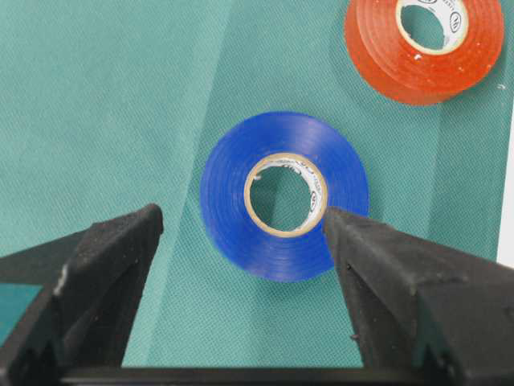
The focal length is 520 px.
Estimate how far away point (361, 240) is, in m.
0.124
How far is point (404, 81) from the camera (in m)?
0.241
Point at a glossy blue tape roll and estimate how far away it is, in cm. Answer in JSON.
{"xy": [295, 141], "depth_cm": 23.0}
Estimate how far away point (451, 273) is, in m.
0.094
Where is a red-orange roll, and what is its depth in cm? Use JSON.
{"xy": [413, 74], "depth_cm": 24.2}
